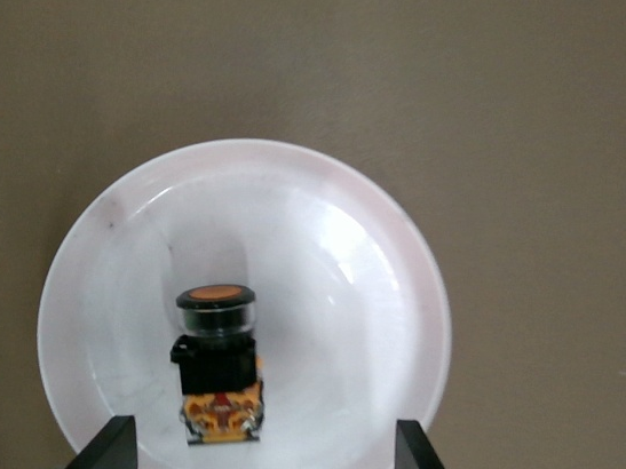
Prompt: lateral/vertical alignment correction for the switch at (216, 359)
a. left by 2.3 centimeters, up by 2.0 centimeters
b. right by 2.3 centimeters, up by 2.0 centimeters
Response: a

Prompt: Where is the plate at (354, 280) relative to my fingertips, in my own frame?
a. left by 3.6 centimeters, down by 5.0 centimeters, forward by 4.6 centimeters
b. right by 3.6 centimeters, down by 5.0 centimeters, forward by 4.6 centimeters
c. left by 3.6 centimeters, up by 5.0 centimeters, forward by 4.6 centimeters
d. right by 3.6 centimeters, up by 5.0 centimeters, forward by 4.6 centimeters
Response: d

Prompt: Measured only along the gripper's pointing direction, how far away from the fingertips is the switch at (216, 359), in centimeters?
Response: 2.2 centimeters

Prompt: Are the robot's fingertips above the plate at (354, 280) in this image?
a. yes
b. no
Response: b

